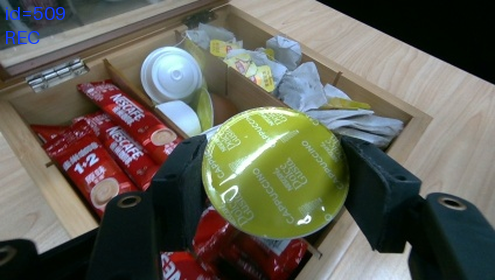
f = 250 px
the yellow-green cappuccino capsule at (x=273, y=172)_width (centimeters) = 5
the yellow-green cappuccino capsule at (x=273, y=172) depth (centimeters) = 8
